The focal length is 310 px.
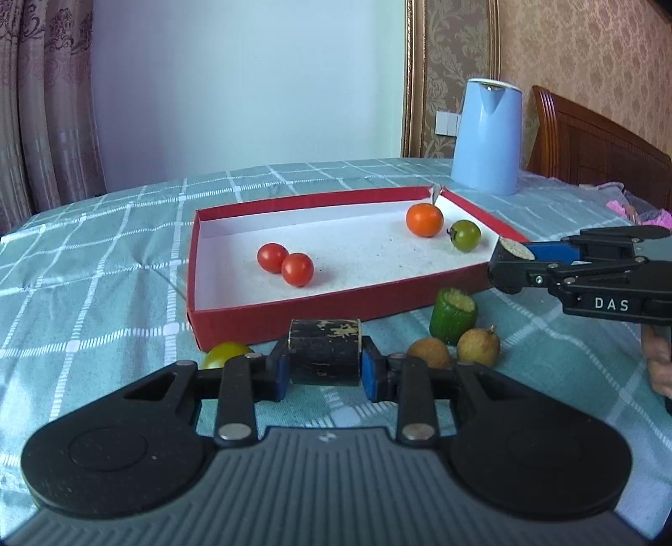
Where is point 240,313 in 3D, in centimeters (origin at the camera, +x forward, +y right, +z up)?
(17.8, -5.1, -2.8)

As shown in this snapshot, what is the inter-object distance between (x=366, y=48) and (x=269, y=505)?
48.83 inches

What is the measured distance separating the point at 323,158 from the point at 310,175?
0.62 meters

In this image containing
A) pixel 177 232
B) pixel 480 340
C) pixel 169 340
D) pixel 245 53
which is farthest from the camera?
pixel 245 53

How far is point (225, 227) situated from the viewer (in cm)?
33.2

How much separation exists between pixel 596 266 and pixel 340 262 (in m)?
0.21

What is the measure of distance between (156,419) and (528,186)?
0.81 m

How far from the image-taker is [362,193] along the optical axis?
0.38m

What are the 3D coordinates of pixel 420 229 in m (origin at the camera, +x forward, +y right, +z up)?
(0.331, 0.102, 0.039)

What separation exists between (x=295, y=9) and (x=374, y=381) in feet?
4.00

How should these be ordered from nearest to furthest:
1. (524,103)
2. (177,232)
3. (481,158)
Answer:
(177,232)
(481,158)
(524,103)

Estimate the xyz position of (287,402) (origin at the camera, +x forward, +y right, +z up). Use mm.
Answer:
(159, -22, -75)

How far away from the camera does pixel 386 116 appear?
108.4 cm

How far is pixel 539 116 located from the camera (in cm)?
100.1

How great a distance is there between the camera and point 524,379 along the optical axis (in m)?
0.16

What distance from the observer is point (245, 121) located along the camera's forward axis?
1038 mm

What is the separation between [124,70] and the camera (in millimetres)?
831

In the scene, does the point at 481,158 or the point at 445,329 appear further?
the point at 481,158

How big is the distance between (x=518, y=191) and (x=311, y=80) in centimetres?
81.2

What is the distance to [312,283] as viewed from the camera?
0.846ft

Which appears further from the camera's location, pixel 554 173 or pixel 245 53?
pixel 554 173

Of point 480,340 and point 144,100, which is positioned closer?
point 480,340

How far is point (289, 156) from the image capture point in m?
1.13
